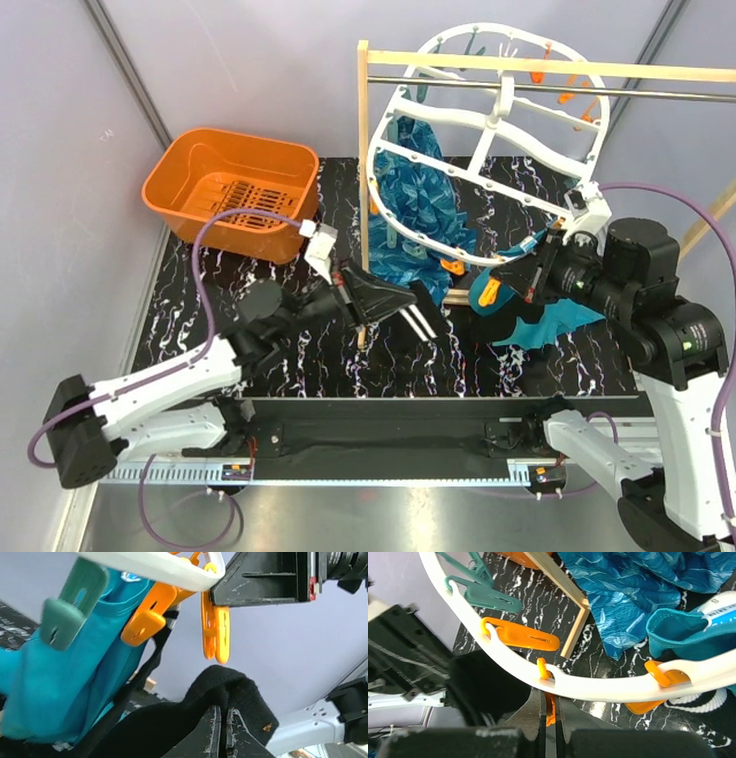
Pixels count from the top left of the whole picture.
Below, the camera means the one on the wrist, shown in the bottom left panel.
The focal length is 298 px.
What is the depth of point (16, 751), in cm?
42.4
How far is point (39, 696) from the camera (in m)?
0.317
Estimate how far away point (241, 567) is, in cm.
23.5
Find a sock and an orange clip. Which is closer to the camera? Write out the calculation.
Sock: at (212, 695), depth ≈ 13.8 cm
Orange clip: at (214, 635), depth ≈ 23.9 cm
Compare the depths: 13.8 < 23.9
Closer: sock
